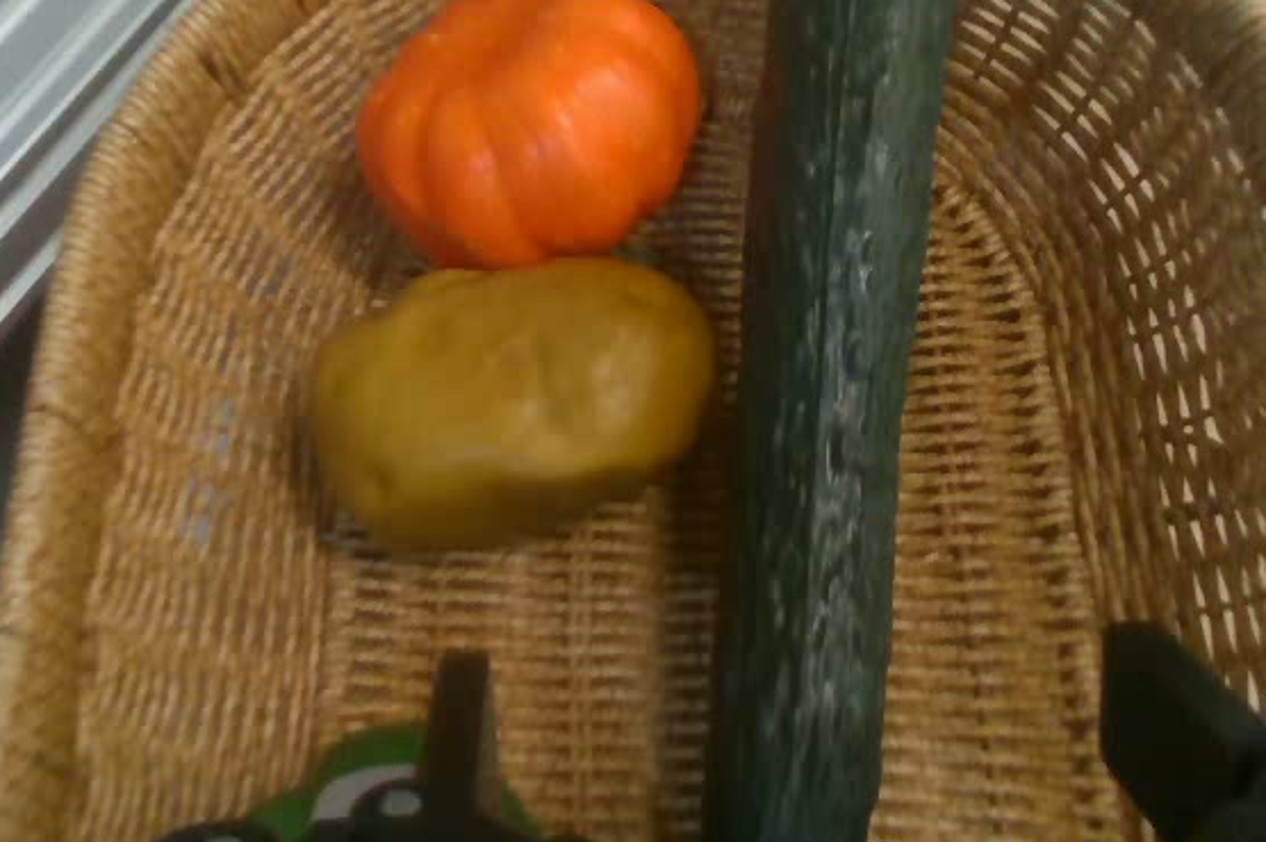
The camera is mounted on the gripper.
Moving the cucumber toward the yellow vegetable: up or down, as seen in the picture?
down
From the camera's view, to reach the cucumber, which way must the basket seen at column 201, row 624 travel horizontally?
right
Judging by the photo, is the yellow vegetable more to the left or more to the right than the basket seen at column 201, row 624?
right
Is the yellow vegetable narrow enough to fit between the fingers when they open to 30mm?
no
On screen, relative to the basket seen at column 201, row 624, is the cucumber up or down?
up
